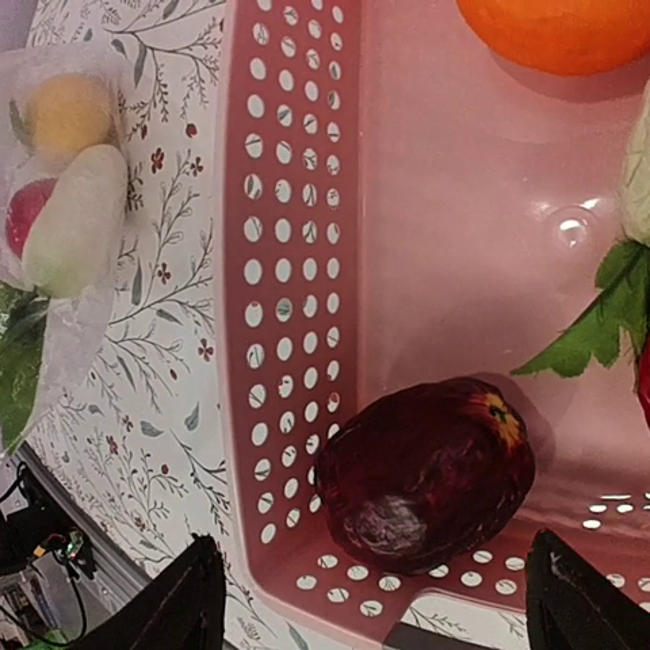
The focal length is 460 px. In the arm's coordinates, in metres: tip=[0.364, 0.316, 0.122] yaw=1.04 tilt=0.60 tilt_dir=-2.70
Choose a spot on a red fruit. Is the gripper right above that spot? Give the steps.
Red fruit: pixel (424, 477)
Spot straight below the gripper: (449, 476)
Gap right in the picture ≈ -0.008 m
Gap up in the picture ≈ -0.001 m
Picture right, in the arm's axes = (cos(yaw), sin(yaw)) = (cos(1.04), sin(1.04)) = (0.506, 0.862)
Picture up, in the arm's axes = (-sin(yaw), cos(yaw)) = (-0.862, 0.506)
Move = gap right * picture right + gap up * picture up = -0.008 * (0.506, 0.862) + (-0.001) * (-0.862, 0.506) = (-0.003, -0.007) m
Goal = tip + move = (0.364, 0.316) + (-0.003, -0.007) = (0.361, 0.309) m
Distance to move = sqrt((-0.003)^2 + (-0.007)^2) = 0.008 m
Lined up (within 0.02 m)? 0.008 < 0.02, so yes
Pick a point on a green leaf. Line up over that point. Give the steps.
Green leaf: pixel (631, 271)
Spot straight below the gripper: (449, 476)
Gap right in the picture ≈ 0.052 m
Gap up in the picture ≈ 0.062 m
Picture right, in the arm's axes = (cos(yaw), sin(yaw)) = (cos(1.04), sin(1.04)) = (0.506, 0.862)
Picture up, in the arm's axes = (-sin(yaw), cos(yaw)) = (-0.862, 0.506)
Move = gap right * picture right + gap up * picture up = 0.052 * (0.506, 0.862) + 0.062 * (-0.862, 0.506) = (-0.027, 0.076) m
Goal = tip + move = (0.364, 0.316) + (-0.027, 0.076) = (0.337, 0.392) m
Distance to move = sqrt((-0.027)^2 + 0.076^2) = 0.081 m
Lined up to begin with (within 0.02 m)? 0.081 >= 0.02, so no
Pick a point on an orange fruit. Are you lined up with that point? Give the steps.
Orange fruit: pixel (559, 37)
Spot straight below the gripper: (449, 476)
Gap right in the picture ≈ 0.034 m
Gap up in the picture ≈ 0.136 m
Picture right, in the arm's axes = (cos(yaw), sin(yaw)) = (cos(1.04), sin(1.04)) = (0.506, 0.862)
Picture up, in the arm's axes = (-sin(yaw), cos(yaw)) = (-0.862, 0.506)
Move = gap right * picture right + gap up * picture up = 0.034 * (0.506, 0.862) + 0.136 * (-0.862, 0.506) = (-0.100, 0.098) m
Goal = tip + move = (0.364, 0.316) + (-0.100, 0.098) = (0.264, 0.414) m
Distance to move = sqrt((-0.100)^2 + 0.098^2) = 0.140 m
Lined up (within 0.02 m)? 0.140 >= 0.02, so no
